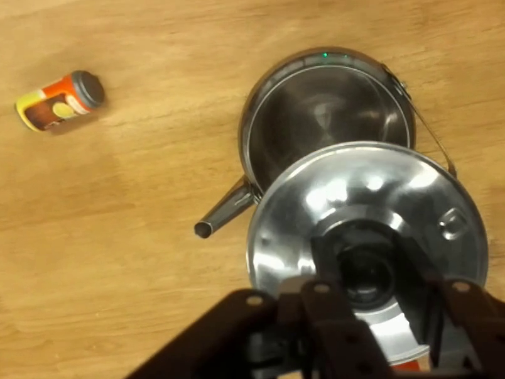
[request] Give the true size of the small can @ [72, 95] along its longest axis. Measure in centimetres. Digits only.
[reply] 6.0
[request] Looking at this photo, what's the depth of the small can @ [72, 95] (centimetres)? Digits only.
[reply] 32.1
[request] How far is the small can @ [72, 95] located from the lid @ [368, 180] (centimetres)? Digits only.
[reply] 24.2
